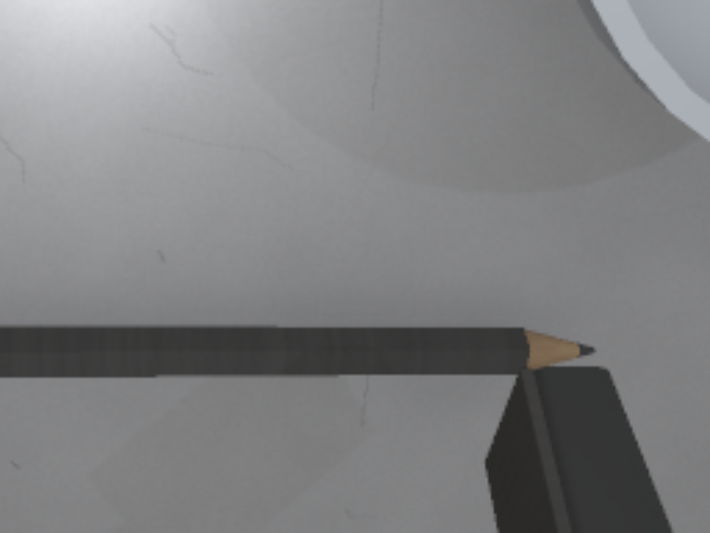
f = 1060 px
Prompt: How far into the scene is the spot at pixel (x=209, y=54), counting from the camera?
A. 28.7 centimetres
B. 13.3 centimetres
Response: B. 13.3 centimetres

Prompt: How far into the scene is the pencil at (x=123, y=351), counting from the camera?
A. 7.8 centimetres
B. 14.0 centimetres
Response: B. 14.0 centimetres

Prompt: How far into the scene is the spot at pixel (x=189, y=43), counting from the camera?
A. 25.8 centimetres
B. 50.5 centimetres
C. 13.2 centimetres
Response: C. 13.2 centimetres

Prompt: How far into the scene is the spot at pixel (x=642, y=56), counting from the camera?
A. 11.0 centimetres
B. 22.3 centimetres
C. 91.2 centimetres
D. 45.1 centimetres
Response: A. 11.0 centimetres

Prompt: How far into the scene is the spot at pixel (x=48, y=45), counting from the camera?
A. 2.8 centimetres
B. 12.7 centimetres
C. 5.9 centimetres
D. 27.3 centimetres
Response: B. 12.7 centimetres

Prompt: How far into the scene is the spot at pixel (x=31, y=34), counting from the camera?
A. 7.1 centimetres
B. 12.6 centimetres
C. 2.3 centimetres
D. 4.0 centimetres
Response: B. 12.6 centimetres

